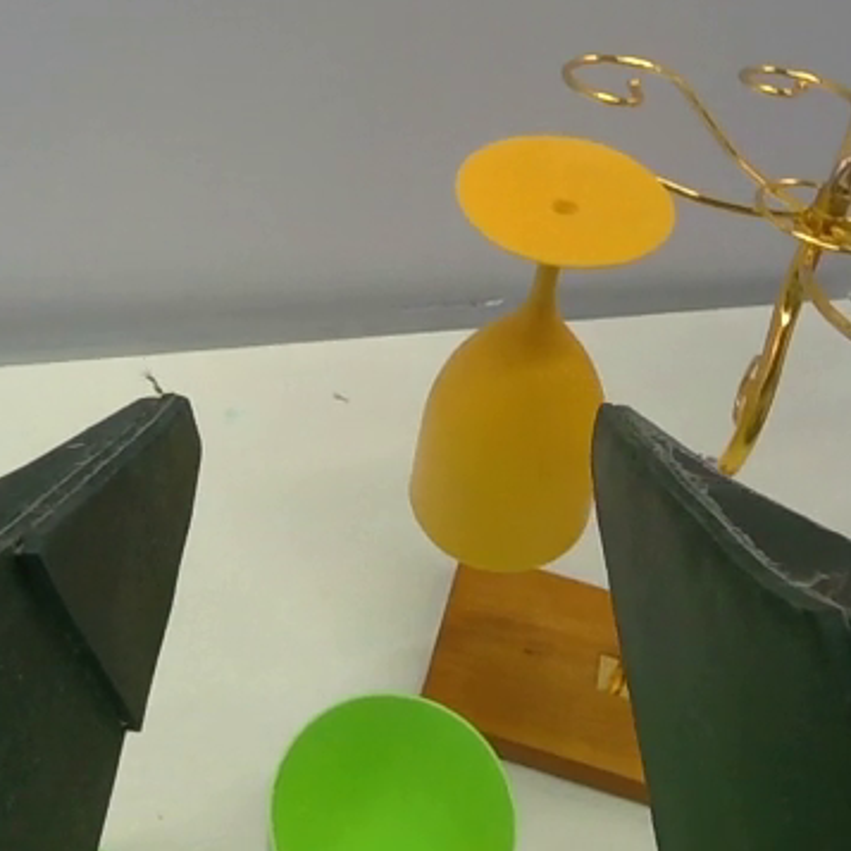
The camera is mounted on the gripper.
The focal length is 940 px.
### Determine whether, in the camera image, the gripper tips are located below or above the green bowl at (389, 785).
above

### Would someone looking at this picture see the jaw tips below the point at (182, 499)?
no

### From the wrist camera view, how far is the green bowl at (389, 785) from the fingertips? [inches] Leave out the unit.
10.3

